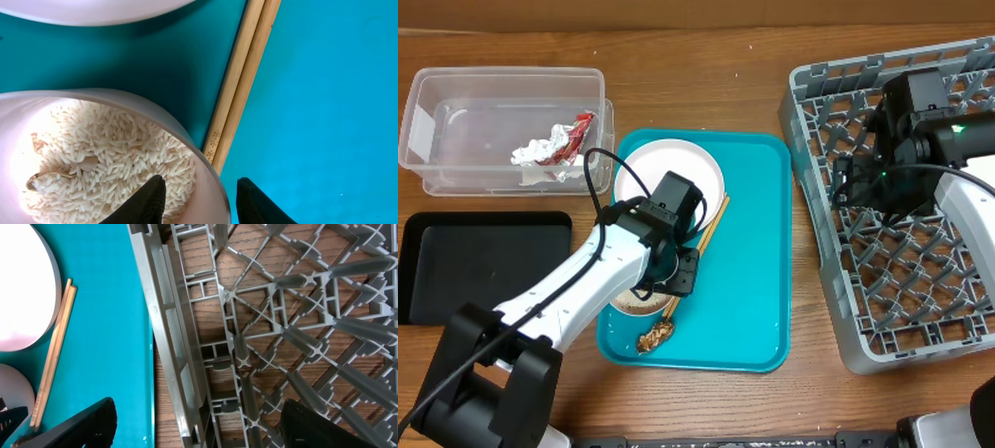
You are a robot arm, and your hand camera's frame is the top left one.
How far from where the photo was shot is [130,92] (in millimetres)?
110

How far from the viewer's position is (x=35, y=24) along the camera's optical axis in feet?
0.313

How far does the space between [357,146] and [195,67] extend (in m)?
0.122

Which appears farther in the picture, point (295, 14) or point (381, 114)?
point (381, 114)

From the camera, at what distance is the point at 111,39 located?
0.329 feet

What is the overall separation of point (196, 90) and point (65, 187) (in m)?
0.083

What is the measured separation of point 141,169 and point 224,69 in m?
0.069

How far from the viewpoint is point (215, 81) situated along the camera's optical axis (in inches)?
4.43

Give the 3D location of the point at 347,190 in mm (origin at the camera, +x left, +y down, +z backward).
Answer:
(-111, 58, -152)

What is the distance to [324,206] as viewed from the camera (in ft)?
0.509

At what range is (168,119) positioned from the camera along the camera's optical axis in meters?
0.103

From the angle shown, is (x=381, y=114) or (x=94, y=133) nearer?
(x=94, y=133)

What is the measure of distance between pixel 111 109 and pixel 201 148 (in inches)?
2.16

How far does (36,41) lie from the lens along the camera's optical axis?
3.86 inches

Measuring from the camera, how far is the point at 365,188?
15.3cm

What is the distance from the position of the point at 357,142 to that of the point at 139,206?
0.145 m

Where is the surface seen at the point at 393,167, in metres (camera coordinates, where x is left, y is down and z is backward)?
(-0.142, 0.040, -0.148)

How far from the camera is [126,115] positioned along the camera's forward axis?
0.106m

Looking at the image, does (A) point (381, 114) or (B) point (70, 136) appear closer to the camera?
(B) point (70, 136)

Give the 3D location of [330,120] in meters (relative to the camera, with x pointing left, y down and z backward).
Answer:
(-0.082, 0.006, -0.129)

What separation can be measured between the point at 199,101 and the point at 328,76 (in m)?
0.075
